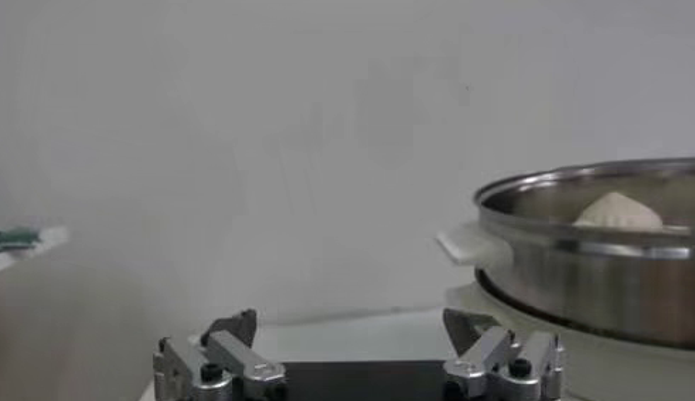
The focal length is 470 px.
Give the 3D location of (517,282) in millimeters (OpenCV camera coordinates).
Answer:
(128, 62, 356)

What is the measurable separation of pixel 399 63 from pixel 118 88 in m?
0.41

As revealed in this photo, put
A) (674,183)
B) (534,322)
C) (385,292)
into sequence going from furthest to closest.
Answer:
(385,292), (674,183), (534,322)

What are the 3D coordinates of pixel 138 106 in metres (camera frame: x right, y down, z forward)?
(-0.311, -0.138, 0.675)

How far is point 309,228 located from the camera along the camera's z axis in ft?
2.32

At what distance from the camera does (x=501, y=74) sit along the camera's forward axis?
26.30 inches

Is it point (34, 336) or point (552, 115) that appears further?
point (34, 336)

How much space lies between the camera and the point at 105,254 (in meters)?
0.71

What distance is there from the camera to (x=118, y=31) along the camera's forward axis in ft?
2.15

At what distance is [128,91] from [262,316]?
39.7cm

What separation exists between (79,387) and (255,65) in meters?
0.60

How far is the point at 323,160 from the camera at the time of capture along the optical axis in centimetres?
68.9

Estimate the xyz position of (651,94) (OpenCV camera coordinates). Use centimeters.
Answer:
(42.9, -14.9, 67.4)

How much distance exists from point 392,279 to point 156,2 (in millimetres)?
533

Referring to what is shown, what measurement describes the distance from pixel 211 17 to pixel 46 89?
0.27 meters

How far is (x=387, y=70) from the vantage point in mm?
666

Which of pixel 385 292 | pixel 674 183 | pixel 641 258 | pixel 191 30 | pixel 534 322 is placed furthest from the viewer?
pixel 385 292

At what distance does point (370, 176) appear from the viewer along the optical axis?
69.3 centimetres

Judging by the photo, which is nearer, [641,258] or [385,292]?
[641,258]

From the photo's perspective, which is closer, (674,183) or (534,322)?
(534,322)

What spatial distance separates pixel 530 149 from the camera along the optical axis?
68.7cm

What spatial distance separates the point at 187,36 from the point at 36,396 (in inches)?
25.45

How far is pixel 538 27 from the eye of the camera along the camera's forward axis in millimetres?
657
